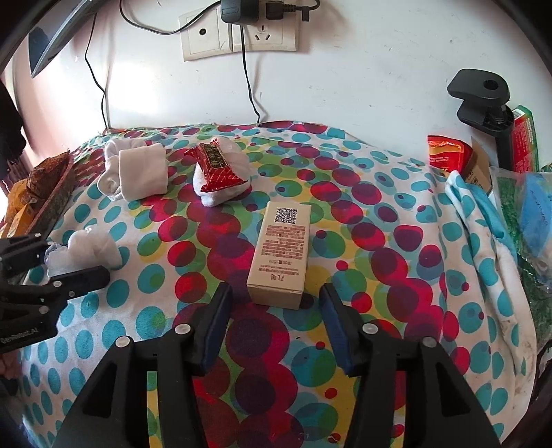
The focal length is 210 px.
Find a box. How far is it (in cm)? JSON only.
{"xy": [278, 266], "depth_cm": 10.9}
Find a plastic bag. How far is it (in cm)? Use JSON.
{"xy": [95, 254], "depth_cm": 11.6}
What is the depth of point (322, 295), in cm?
11.4
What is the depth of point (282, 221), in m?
0.13
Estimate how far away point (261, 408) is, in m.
0.08
